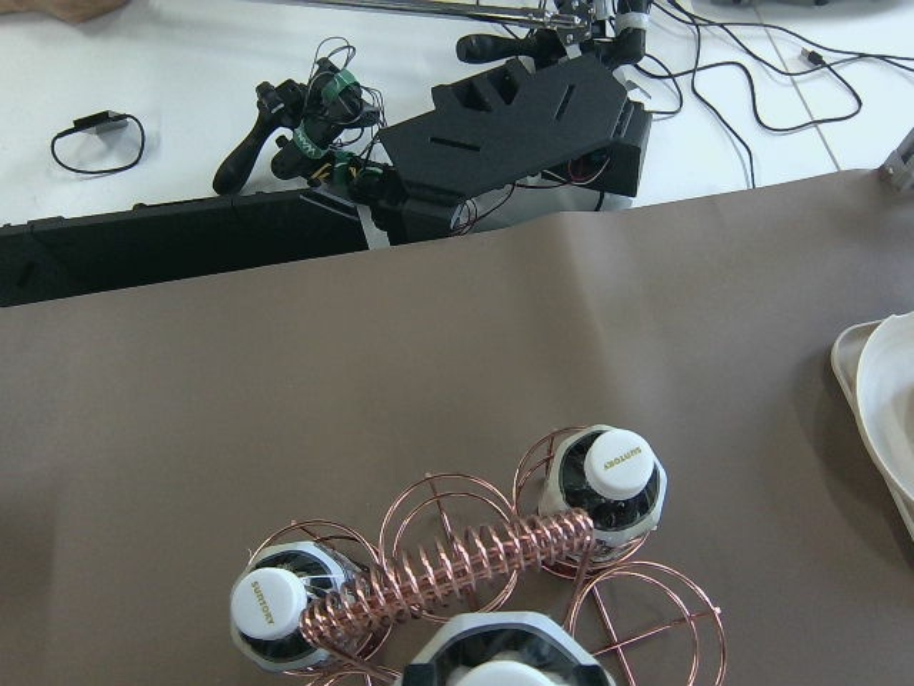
Measured across, the white cap at (620, 458) comes to 0.030 m.
